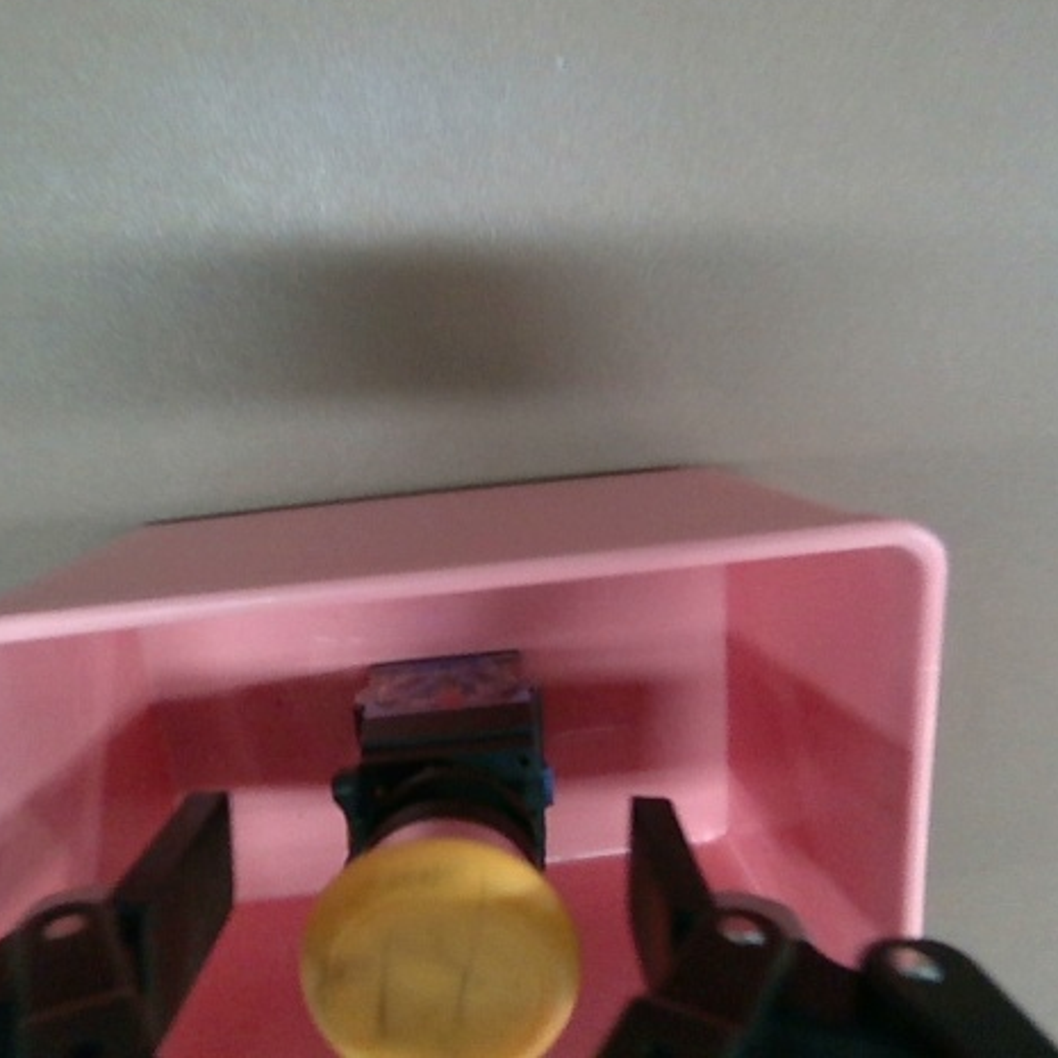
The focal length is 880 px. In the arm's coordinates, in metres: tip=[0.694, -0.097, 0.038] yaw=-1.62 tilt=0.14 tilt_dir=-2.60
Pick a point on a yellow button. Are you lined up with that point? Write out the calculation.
Yellow button: at (440, 949)
Spot straight below the gripper: (437, 835)
Error right in the picture ≈ 0.000 m
Error up in the picture ≈ 0.012 m (measured in the arm's xy plane; from this camera angle, the point appears below the landing spot)
Picture right, in the arm's axes = (cos(yaw), sin(yaw)) = (cos(-1.62), sin(-1.62)) = (-0.049, -0.999)
Picture up, in the arm's axes = (-sin(yaw), cos(yaw)) = (0.999, -0.049)
Move = error right × picture right + error up × picture up = 0.000 × (-0.049, -0.999) + 0.012 × (0.999, -0.049) = (0.012, -0.001) m
Goal = tip + move = (0.694, -0.097) + (0.012, -0.001) = (0.706, -0.098) m
Length of the move = √(0.012² + (-0.001)²) = 0.012 m
Lined up (within 0.02 m)? 0.012 < 0.02, so yes
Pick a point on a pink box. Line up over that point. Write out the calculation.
Pink box: at (724, 635)
Spot straight below the gripper: (437, 835)
Error right in the picture ≈ 0.067 m
Error up in the picture ≈ 0.021 m
Picture right, in the arm's axes = (cos(yaw), sin(yaw)) = (cos(-1.62), sin(-1.62)) = (-0.049, -0.999)
Picture up, in the arm's axes = (-sin(yaw), cos(yaw)) = (0.999, -0.049)
Move = error right × picture right + error up × picture up = 0.067 × (-0.049, -0.999) + 0.021 × (0.999, -0.049) = (0.018, -0.068) m
Goal = tip + move = (0.694, -0.097) + (0.018, -0.068) = (0.712, -0.165) m
Length of the move = √(0.018² + (-0.068)²) = 0.070 m
Lined up before moving (within 0.02 m)? 0.070 ≥ 0.02, so no
